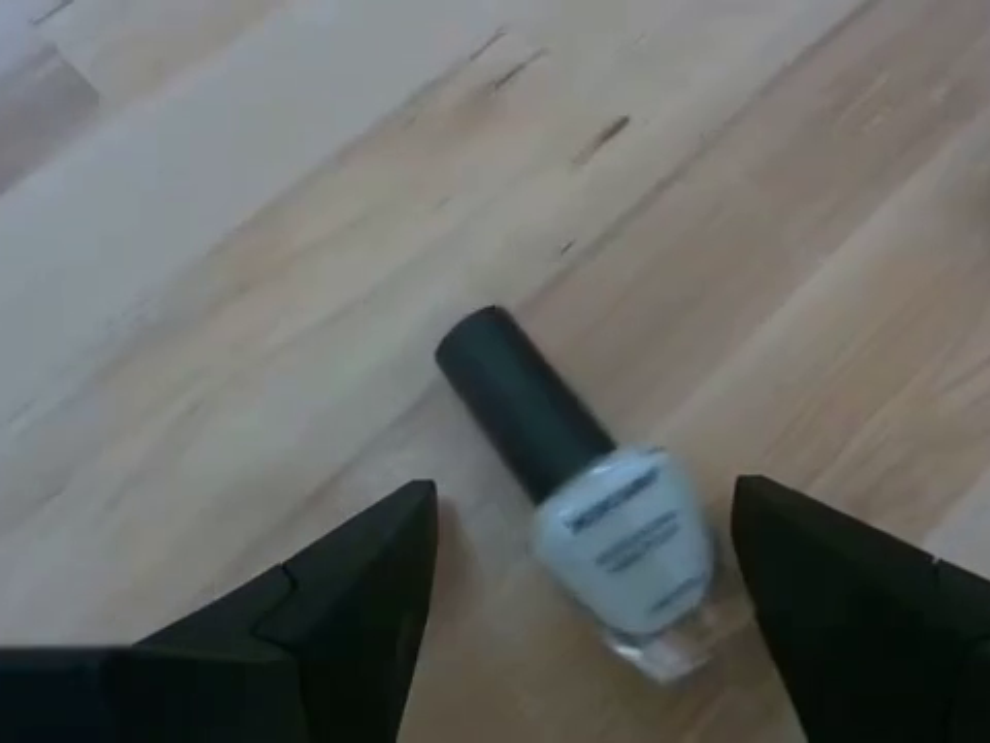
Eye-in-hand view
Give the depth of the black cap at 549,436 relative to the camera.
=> 10.7 centimeters
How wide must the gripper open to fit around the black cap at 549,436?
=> 1.6 centimeters
